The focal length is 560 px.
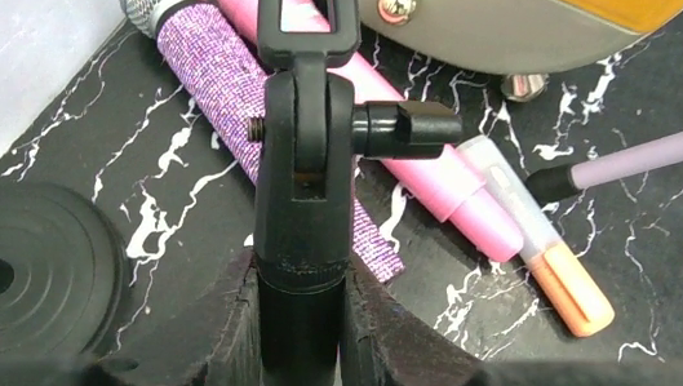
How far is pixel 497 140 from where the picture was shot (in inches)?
13.08

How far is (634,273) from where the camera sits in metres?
0.306

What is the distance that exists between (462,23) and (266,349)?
220 millimetres

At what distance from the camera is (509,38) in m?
0.285

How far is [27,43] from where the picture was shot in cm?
30.2

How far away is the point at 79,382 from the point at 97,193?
0.934ft

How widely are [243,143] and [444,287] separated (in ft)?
0.417

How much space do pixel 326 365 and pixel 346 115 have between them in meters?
0.061

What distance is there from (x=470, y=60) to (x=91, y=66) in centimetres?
22.3

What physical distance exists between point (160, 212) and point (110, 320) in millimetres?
63

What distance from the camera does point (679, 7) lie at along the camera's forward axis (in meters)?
0.235

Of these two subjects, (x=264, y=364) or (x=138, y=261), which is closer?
(x=264, y=364)

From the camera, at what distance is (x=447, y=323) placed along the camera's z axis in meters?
0.285

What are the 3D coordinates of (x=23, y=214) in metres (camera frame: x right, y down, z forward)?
(-0.160, 0.011, 0.271)

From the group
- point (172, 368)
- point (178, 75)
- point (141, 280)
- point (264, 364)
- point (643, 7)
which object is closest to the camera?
point (172, 368)

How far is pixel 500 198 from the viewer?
11.80 inches

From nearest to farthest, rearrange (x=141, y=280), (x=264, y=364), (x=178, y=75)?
1. (x=264, y=364)
2. (x=141, y=280)
3. (x=178, y=75)

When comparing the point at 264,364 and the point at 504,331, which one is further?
the point at 504,331

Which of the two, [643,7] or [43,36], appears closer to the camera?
[643,7]

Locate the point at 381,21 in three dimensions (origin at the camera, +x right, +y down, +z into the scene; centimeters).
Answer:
(2.2, -9.6, 31.5)

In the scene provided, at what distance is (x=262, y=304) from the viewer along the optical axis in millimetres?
120

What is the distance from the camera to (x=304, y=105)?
0.100m

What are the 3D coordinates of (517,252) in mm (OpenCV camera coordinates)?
(88, 30, 285)
